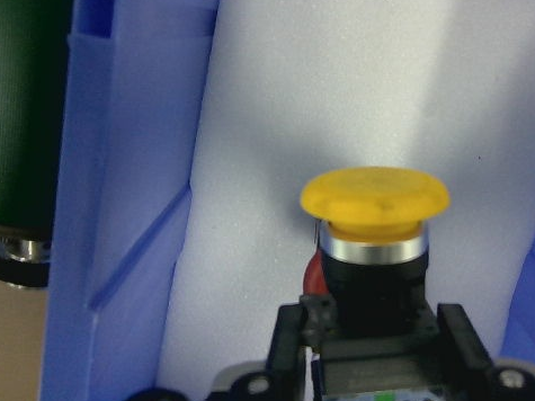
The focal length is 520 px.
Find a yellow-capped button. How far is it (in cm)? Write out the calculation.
Pixel: (377, 205)
Endpoints: (302, 205), (447, 205)
Size in the image = 447 - 302 = 145 px
Actual size ≈ 4.5 cm
Distance from the camera = focal length * actual size / size in the image = 520 * 4.5 / 145 = 16.1 cm
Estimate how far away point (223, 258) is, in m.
0.26
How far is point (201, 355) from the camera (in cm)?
26.8
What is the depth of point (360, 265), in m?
0.15
